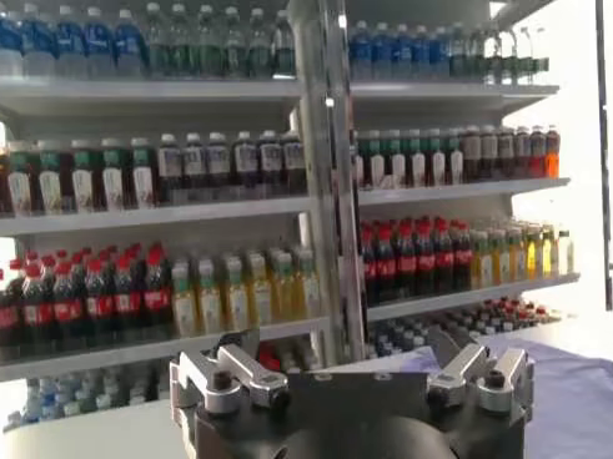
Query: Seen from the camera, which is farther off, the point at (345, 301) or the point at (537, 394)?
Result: the point at (345, 301)
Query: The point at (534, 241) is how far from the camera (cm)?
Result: 142.8 cm
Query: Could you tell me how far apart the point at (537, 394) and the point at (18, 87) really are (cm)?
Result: 130.8 cm
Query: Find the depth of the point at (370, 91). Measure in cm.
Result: 129.9 cm
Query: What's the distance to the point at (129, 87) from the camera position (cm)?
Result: 111.3 cm
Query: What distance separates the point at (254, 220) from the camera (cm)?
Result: 149.9 cm
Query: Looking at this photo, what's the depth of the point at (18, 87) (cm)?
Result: 106.9 cm
